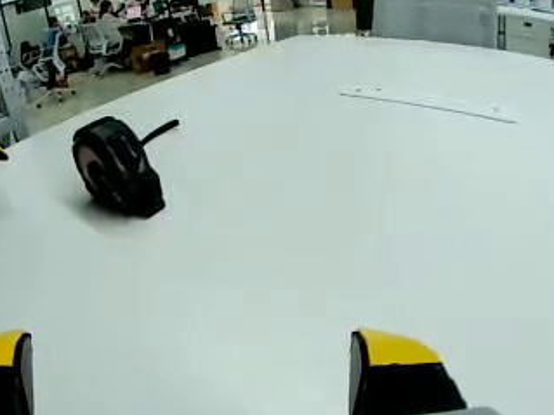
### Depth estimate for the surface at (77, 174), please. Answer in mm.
415 mm

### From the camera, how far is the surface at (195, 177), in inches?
15.0 in

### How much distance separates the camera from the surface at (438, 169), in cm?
35.5 cm

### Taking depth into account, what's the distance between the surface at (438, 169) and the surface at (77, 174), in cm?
42.5 cm

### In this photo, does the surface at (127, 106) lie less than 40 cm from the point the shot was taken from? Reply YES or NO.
NO

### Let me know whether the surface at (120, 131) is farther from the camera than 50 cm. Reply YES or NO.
NO

